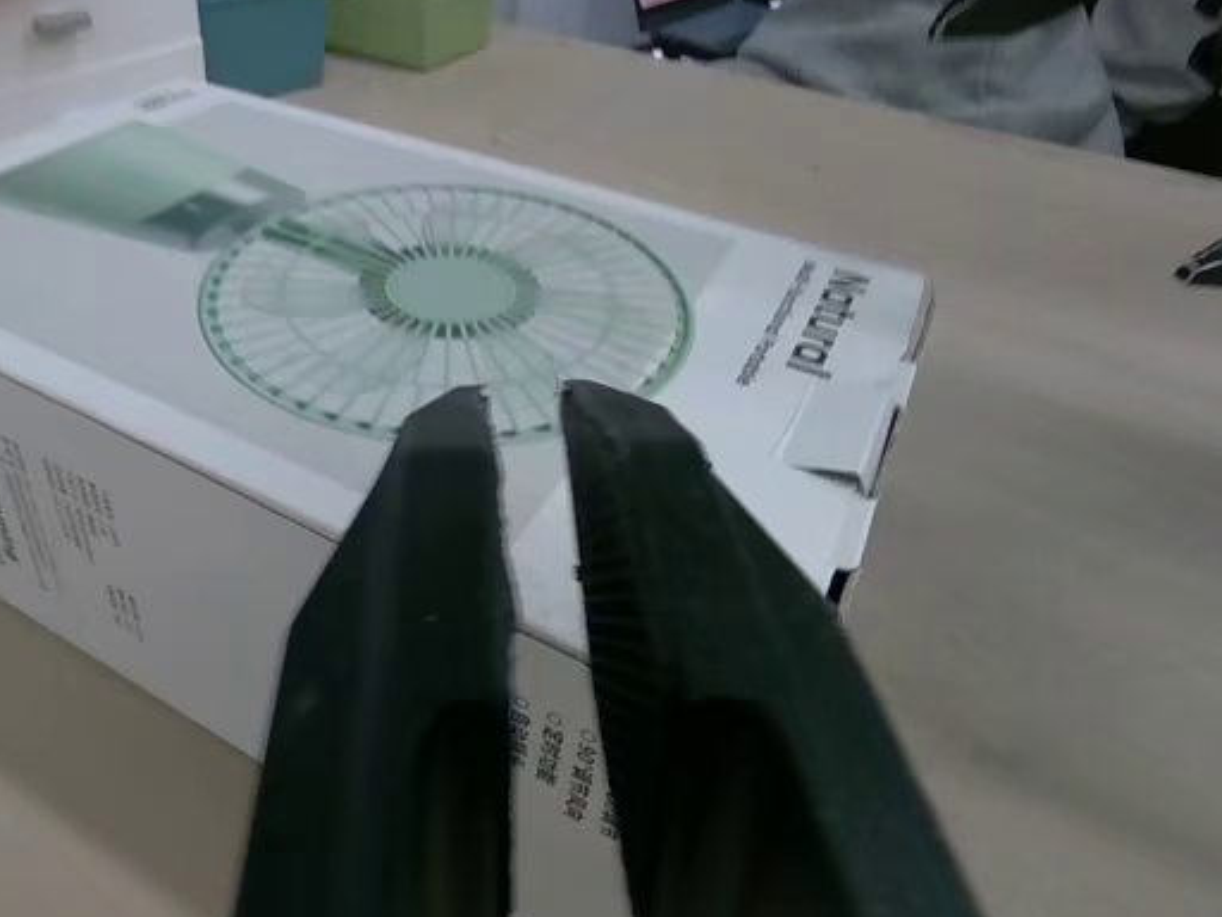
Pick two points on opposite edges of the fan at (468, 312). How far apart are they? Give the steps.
Real size ≈ 10.8 cm
Opposite edges: (201, 312), (688, 312)
Size in the image = 688 − 201 = 487 px
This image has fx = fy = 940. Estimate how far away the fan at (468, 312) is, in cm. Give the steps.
Distance = focal length × real size ÷ size in the image = 940 × 10.8 ÷ 487 = 20.8 cm
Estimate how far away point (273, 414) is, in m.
0.175
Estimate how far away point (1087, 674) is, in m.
0.235
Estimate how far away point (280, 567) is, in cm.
16.2
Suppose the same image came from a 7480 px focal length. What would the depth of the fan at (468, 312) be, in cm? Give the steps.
Distance = focal length × real size ÷ size in the image = 7480 × 10.8 ÷ 487 = 165.9 cm
